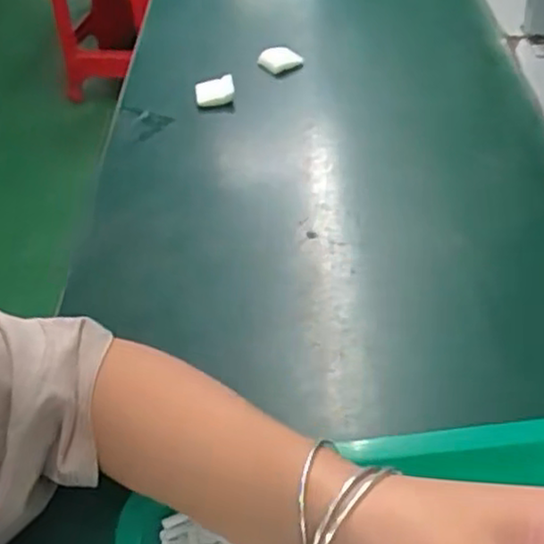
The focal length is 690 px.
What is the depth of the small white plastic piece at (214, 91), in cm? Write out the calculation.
Edges: (195, 97), (234, 88)
True size ≈ 3.9 cm
Size in the image = √((234 - 195)² + (97 - 88)²) = 40 px
Distance from the camera = focal length × true size / size in the image = 690 × 3.9 / 40 = 67.3 cm
